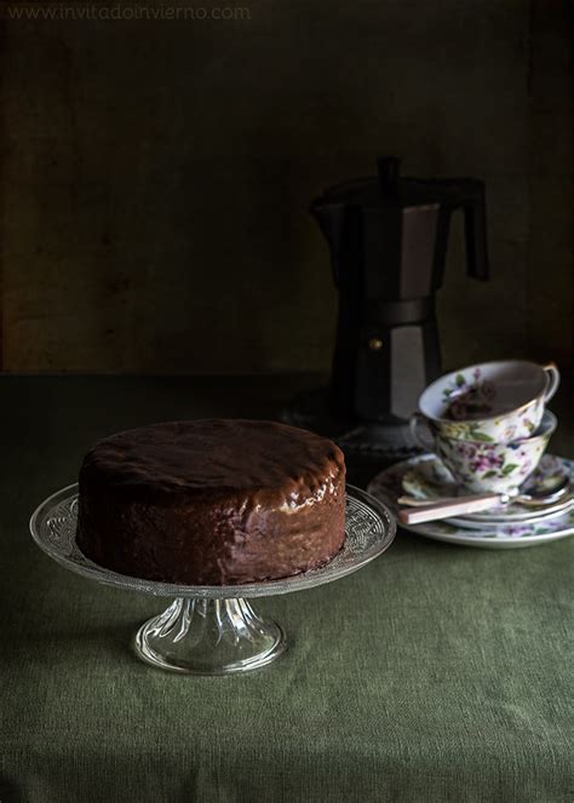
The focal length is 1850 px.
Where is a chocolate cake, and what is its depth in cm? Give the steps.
Location: (211, 502)
Endpoints: (80, 506), (344, 497)
Apparent size = √((344 − 80)² + (506 − 497)²) = 264 px
Real size ≈ 17.7 cm
Distance = focal length × real size ÷ apparent size = 1850 × 17.7 ÷ 264 = 124.0 cm
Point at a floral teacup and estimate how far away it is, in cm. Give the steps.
Location: (489, 457)
Endpoints: (419, 442), (540, 457)
Apparent size = √((540 − 419)² + (457 − 442)²) = 122 px
Real size ≈ 9.8 cm
Distance = focal length × real size ÷ apparent size = 1850 × 9.8 ÷ 122 = 148.6 cm
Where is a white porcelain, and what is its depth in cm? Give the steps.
Location: (491, 401)
Endpoints: (422, 413), (557, 388)
Apparent size = √((557 − 422)² + (413 − 388)²) = 137 px
Real size ≈ 11.8 cm
Distance = focal length × real size ÷ apparent size = 1850 × 11.8 ÷ 137 = 159.3 cm
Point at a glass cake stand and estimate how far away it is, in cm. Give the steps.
Location: (212, 608)
Endpoints: (56, 561), (390, 543)
Apparent size = √((390 − 56)² + (561 − 543)²) = 334 px
Real size ≈ 23.4 cm
Distance = focal length × real size ÷ apparent size = 1850 × 23.4 ÷ 334 = 129.6 cm
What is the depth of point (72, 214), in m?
2.009
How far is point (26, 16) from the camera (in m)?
1.933
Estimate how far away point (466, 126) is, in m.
1.980
